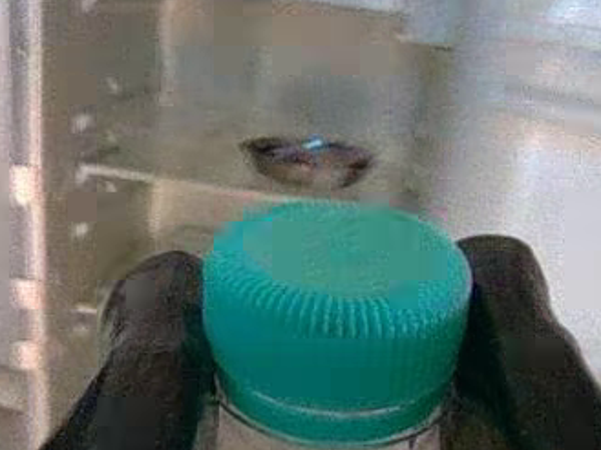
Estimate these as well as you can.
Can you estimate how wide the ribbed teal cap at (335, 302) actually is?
3 cm
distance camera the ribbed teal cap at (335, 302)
7 cm
